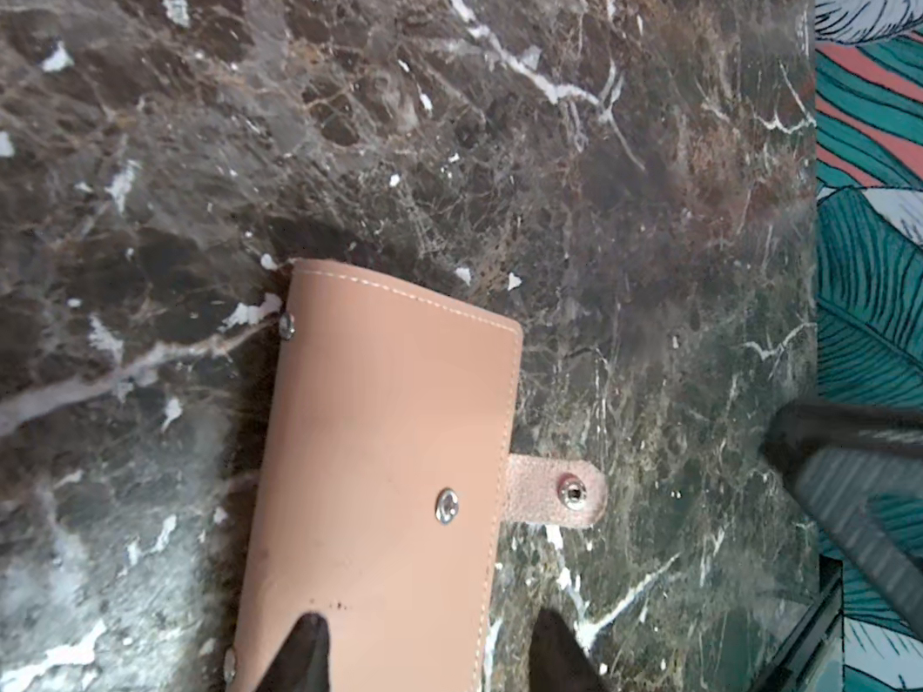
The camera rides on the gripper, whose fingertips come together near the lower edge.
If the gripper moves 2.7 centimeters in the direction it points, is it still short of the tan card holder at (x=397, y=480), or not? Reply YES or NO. YES
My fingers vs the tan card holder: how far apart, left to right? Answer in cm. left: 0.5 centimeters
